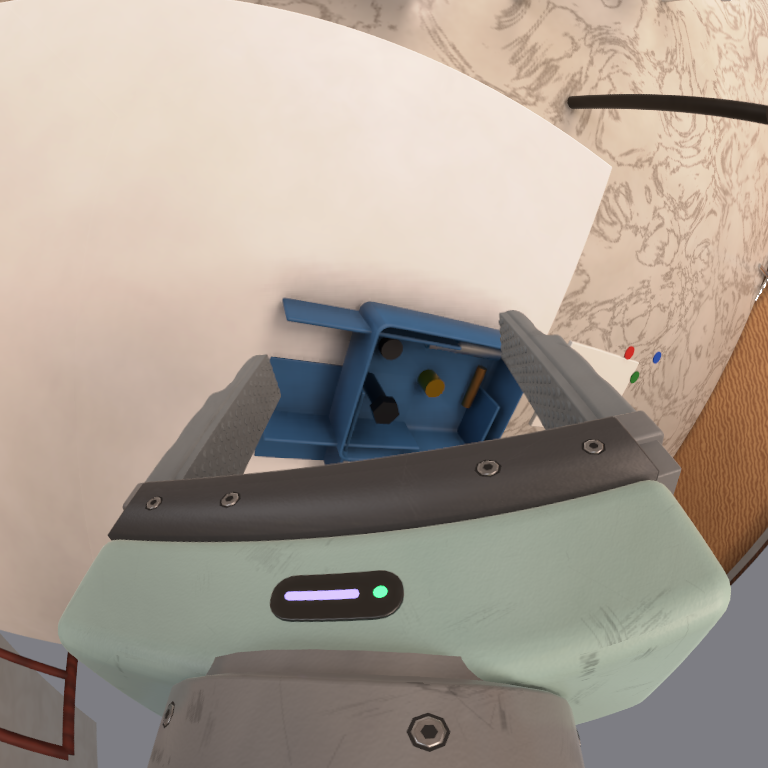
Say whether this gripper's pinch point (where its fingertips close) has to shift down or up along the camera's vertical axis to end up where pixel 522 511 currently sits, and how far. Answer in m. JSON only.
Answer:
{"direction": "down", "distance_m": 0.033}

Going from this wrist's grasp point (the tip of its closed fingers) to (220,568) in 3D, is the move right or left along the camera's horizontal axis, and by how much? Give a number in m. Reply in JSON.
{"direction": "left", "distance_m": 0.027}

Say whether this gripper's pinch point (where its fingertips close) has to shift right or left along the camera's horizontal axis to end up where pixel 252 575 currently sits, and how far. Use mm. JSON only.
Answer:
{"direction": "left", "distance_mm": 21}

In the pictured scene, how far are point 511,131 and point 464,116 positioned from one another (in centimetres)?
5.2

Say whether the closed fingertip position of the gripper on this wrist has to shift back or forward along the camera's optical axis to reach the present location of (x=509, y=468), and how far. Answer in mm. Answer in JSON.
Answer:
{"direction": "back", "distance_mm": 119}

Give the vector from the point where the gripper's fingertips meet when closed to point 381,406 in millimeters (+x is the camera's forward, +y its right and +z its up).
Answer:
(155, -2, -33)

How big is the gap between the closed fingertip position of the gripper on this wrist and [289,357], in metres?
0.197

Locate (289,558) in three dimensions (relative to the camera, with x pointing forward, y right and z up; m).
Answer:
(0.056, -0.015, -0.027)

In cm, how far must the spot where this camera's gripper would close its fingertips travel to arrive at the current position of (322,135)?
20.8

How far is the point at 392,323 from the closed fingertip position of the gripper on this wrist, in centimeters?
13.0

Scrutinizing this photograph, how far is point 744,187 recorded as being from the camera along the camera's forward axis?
56.17 inches

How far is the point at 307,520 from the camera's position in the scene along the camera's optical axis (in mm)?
64

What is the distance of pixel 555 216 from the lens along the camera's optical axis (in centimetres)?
36.7

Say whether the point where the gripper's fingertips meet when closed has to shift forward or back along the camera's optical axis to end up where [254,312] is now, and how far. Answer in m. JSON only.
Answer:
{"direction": "forward", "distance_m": 0.143}

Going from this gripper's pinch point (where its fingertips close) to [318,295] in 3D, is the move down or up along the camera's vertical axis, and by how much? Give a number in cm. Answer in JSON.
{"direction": "up", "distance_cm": 6.5}

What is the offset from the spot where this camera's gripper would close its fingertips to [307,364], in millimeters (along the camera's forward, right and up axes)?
(182, -73, 5)

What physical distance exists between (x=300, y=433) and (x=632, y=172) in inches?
64.02

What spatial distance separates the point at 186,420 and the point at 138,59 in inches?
13.10

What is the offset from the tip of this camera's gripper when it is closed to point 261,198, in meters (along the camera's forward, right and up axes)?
(0.096, -0.098, 0.135)

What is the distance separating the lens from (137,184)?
9.44 inches
